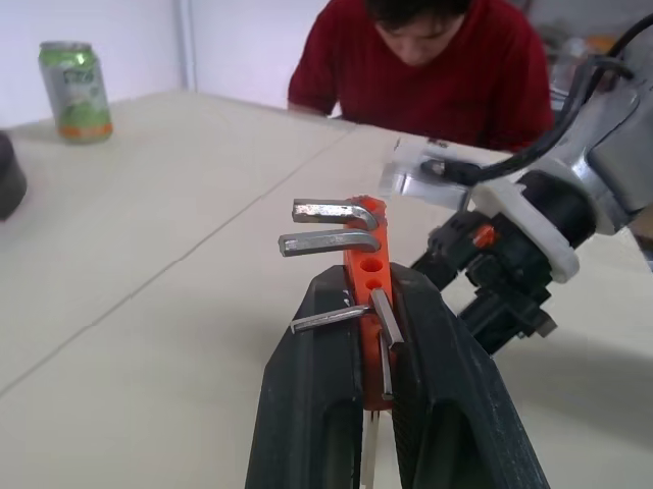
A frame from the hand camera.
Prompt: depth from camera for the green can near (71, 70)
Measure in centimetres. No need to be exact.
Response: 45 centimetres

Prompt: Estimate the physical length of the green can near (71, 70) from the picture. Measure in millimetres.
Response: 111 millimetres

